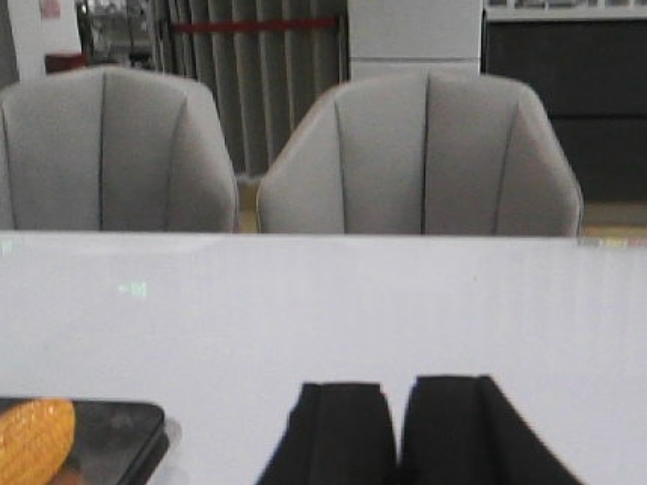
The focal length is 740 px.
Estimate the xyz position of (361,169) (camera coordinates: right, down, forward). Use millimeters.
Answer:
(59, -115, 1163)

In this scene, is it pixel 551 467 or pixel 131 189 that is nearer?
pixel 551 467

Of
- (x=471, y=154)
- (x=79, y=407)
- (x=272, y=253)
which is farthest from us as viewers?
(x=471, y=154)

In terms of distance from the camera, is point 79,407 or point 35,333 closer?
point 79,407

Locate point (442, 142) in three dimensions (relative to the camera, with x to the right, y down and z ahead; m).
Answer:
(0.186, -0.157, 1.146)

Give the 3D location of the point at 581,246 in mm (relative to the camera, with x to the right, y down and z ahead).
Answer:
(294, 4, 830)

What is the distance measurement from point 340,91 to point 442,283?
52.7cm

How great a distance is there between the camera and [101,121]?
1.25 m

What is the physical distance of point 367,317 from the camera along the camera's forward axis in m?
0.68

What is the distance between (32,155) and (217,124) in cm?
30.0

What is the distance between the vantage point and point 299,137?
3.757ft

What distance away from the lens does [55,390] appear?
0.58 meters

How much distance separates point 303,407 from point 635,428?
444 mm

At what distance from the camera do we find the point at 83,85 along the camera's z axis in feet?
4.07

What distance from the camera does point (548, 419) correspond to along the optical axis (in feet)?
1.65

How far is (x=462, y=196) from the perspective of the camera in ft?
3.71

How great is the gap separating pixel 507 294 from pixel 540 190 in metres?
0.36

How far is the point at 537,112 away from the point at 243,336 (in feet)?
2.10

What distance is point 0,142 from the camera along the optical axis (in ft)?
3.96

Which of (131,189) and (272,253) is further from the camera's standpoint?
(131,189)

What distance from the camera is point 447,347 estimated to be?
24.15 inches

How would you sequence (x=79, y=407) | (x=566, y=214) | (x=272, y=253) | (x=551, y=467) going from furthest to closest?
(x=566, y=214) → (x=272, y=253) → (x=79, y=407) → (x=551, y=467)

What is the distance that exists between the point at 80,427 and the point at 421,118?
0.83m
